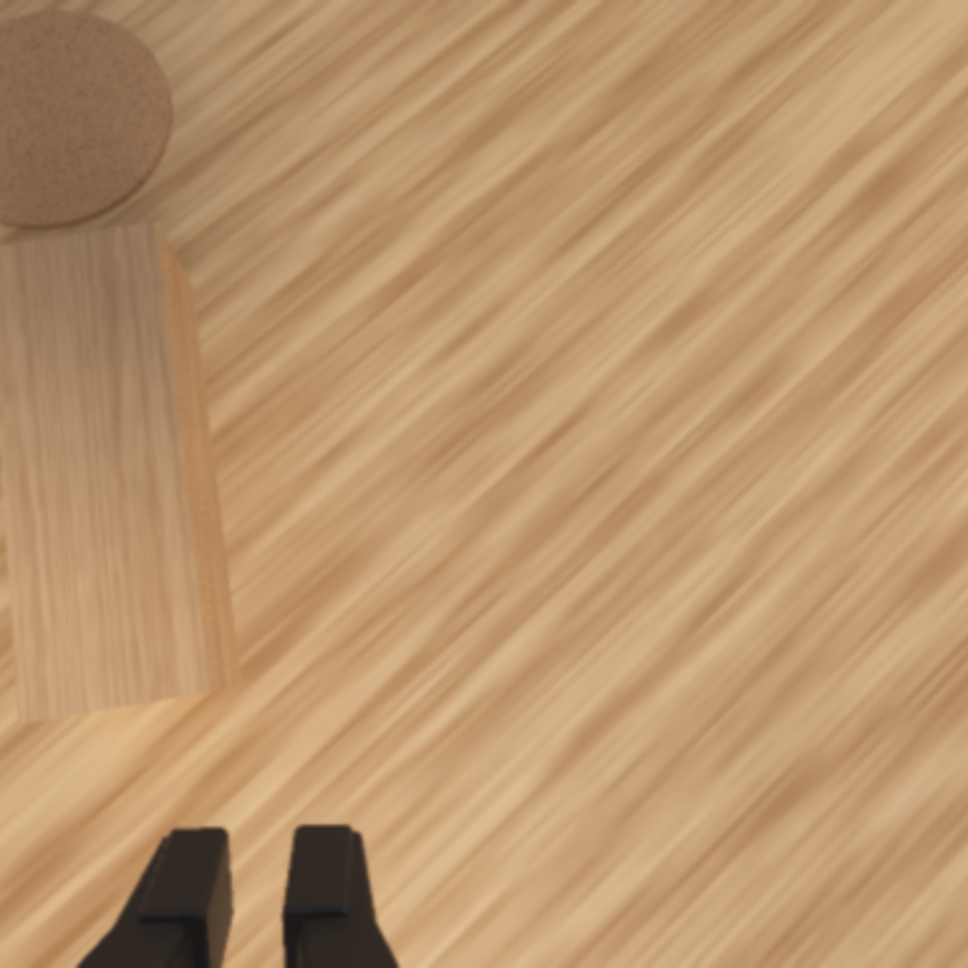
Which of the two, the coaster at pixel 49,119 or the block, is closer to the fingers of the gripper?
the block
To aim at the spot at pixel 480,233, must I shift up or down in what my camera sees?
Up, in the image.
In order to align with the spot at pixel 480,233, should the arm translate left or right?
Right for the spot at pixel 480,233.
how much further does the gripper need to advance to be level with the spot at pixel 480,233
The spot at pixel 480,233 is 0.201 m ahead.
